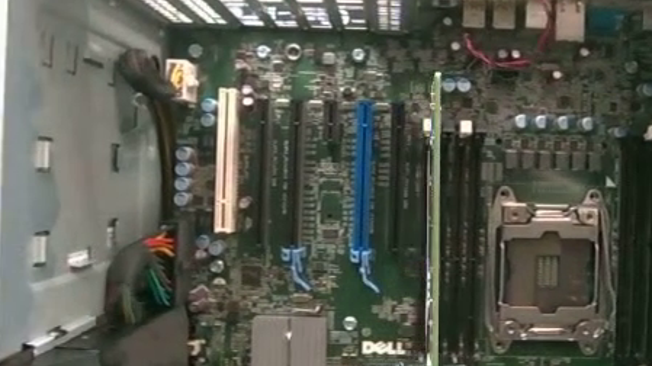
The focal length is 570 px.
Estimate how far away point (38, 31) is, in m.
0.224
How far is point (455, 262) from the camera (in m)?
0.352
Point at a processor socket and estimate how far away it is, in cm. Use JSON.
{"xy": [546, 257], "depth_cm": 35.3}
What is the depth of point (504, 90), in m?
0.356
